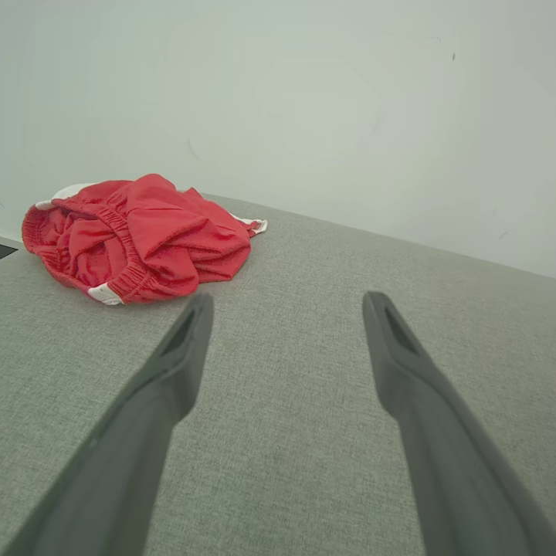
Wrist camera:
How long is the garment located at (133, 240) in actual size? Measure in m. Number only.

0.229

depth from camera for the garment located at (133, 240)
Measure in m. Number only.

0.295

